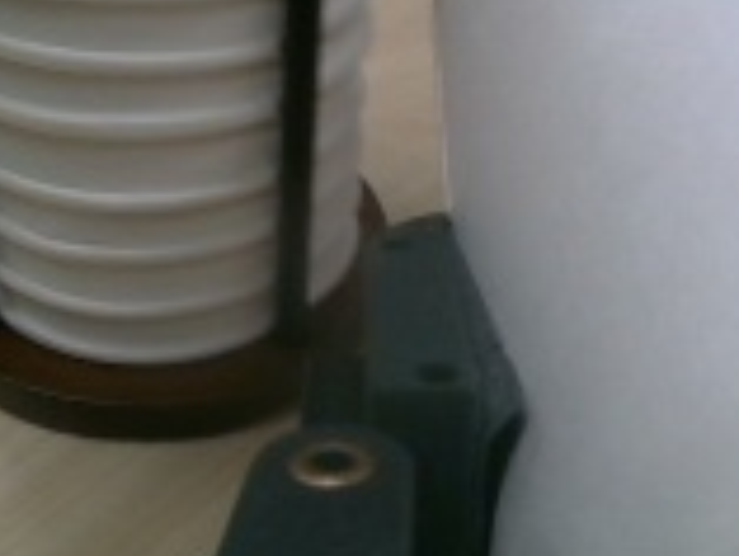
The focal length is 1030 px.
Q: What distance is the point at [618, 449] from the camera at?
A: 2.8 in
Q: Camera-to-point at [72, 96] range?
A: 6.5 in
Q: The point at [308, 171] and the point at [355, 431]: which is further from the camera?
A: the point at [308, 171]
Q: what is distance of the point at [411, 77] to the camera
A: 12.7 in
